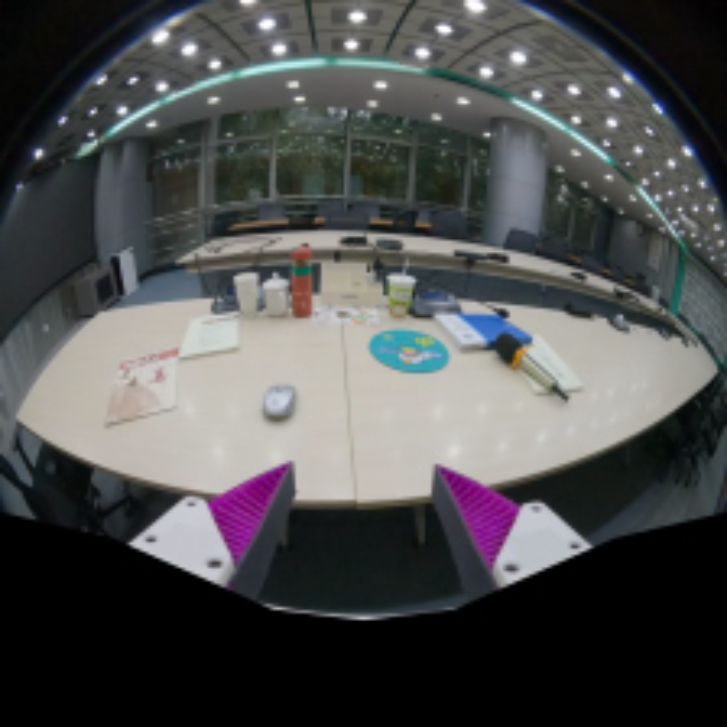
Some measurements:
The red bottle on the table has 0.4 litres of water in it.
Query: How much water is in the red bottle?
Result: 0.4 litres
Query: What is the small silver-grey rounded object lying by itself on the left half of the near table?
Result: A computer mouse
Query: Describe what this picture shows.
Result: A gripper with purple-faced fingers is in front of a pale table in a large meeting room, with cups, a red bottle, papers, a microphone and a round teal mat on the table.
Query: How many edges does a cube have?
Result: 12 edges
Query: With the worktop at (391, 407) as zero, what's the depth of point (423, 258)?
Result: Something like 1.441m.
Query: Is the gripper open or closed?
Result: Open
Query: I'm checking: point (378, 579) further than 0.34m from the camera?
Result: Yes
